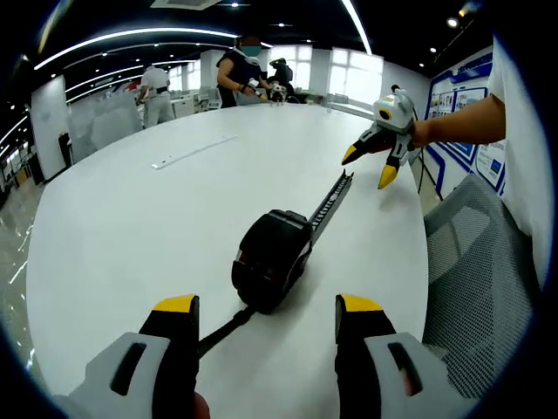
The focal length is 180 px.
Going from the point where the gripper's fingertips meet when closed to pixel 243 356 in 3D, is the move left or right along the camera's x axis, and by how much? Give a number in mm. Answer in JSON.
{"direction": "left", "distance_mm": 32}

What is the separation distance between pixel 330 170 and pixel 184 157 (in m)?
0.383

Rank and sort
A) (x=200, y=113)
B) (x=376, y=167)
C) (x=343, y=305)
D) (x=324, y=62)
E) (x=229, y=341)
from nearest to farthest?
1. (x=343, y=305)
2. (x=229, y=341)
3. (x=376, y=167)
4. (x=200, y=113)
5. (x=324, y=62)

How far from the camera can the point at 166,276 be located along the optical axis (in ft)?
0.598

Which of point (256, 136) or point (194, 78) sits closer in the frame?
point (256, 136)

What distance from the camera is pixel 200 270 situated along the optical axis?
0.196 metres

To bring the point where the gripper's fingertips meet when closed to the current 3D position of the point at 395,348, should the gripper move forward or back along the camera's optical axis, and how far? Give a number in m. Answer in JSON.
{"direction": "back", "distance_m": 0.067}

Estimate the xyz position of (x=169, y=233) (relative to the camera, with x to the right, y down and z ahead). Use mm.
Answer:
(-153, 31, 235)

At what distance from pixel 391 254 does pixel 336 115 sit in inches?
53.15

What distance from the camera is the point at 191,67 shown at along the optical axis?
4303mm

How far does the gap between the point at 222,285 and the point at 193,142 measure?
0.511 meters

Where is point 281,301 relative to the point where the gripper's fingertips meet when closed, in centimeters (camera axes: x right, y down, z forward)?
(0.3, 2.9, 5.1)

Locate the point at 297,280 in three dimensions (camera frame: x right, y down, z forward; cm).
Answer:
(2.6, 7.7, 19.7)

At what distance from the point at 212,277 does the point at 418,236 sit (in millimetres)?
346

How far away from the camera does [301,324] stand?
0.515 feet

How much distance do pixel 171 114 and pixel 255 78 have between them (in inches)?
62.50

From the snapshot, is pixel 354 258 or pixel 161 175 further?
pixel 161 175

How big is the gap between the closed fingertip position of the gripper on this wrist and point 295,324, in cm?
6.8

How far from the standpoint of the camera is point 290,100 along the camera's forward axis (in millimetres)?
1674

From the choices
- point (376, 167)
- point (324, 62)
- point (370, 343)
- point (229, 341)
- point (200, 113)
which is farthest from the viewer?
point (324, 62)

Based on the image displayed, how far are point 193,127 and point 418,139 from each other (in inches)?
32.31

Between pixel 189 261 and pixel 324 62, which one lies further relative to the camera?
pixel 324 62

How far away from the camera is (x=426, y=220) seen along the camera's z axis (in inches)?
11.87

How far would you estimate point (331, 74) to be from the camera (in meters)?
4.283

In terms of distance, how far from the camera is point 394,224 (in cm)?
28.4

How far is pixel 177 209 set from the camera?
0.903 ft

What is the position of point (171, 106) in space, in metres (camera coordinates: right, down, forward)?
(-1.501, -1.525, 2.036)
